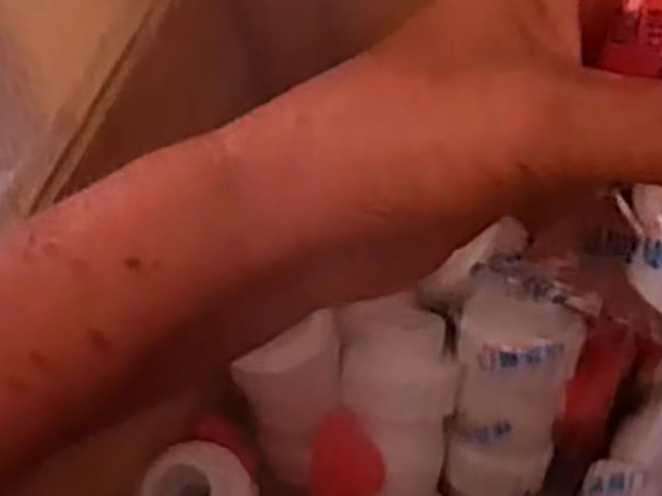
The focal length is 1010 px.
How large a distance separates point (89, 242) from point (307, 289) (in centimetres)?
5.3

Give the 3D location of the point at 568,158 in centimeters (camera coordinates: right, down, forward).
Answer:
(4.5, -1.7, 20.0)

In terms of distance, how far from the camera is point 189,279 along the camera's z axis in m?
0.222

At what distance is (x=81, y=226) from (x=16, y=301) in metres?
0.022

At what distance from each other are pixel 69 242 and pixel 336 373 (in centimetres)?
24.1

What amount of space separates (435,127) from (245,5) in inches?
7.45

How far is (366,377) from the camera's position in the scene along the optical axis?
17.40 inches

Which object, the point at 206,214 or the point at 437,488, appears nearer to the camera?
the point at 206,214

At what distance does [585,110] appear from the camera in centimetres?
19.8

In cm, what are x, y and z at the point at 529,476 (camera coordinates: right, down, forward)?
(8.9, 10.3, 45.9)

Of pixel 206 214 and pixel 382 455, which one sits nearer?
pixel 206 214

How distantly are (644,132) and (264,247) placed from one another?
80 millimetres

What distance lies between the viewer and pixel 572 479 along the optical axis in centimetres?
47.7

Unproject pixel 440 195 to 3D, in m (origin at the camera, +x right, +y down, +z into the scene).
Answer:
(0.022, -0.010, 0.210)

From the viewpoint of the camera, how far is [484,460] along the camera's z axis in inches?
17.82

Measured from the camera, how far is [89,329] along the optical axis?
8.67 inches

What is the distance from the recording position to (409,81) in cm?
21.1

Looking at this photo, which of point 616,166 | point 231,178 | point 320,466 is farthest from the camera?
point 320,466

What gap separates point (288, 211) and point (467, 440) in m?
0.256

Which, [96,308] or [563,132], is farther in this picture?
[96,308]

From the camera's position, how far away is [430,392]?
17.12 inches

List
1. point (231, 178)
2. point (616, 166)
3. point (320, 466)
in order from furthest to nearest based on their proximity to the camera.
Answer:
point (320, 466), point (231, 178), point (616, 166)

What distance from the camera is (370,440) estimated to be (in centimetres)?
43.2
